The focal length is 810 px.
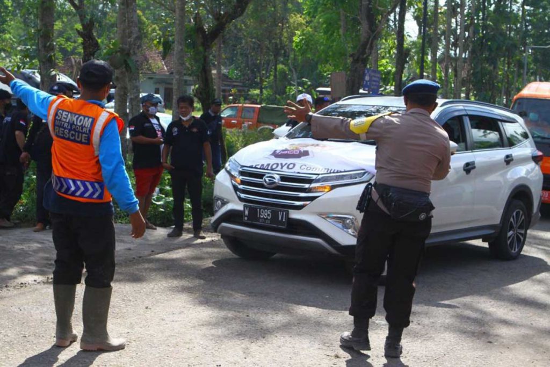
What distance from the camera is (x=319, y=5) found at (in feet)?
101

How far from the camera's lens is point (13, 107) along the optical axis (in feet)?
34.4

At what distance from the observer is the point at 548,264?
9852mm

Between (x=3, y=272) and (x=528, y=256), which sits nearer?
(x=3, y=272)

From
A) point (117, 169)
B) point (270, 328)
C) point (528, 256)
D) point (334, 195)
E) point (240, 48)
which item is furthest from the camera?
point (240, 48)

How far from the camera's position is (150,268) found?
8.14 m

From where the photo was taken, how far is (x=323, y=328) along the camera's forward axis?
6238mm

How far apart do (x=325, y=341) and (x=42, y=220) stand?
5187mm

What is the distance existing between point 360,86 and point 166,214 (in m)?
10.3

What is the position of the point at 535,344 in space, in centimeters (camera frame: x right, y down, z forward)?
(202, 125, 629)

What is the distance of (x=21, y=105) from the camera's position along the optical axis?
1008 cm

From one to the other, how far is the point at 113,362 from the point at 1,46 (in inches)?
1354

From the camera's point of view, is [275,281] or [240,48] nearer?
[275,281]

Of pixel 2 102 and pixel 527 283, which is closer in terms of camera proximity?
pixel 527 283

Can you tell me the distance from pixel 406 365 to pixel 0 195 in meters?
6.72

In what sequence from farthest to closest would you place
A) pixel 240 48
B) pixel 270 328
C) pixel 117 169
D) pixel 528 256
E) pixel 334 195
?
1. pixel 240 48
2. pixel 528 256
3. pixel 334 195
4. pixel 270 328
5. pixel 117 169

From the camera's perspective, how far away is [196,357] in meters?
5.32

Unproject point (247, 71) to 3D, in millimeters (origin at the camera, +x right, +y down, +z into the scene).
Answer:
(-2347, -9481, 68875)

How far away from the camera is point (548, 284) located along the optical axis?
8.67 meters

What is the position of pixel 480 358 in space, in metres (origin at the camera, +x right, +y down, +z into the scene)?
(1.46, 1.24, 5.75)

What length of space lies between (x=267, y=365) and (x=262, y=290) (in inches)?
84.4

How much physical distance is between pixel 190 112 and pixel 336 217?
10.8 ft

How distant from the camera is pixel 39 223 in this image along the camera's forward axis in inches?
390
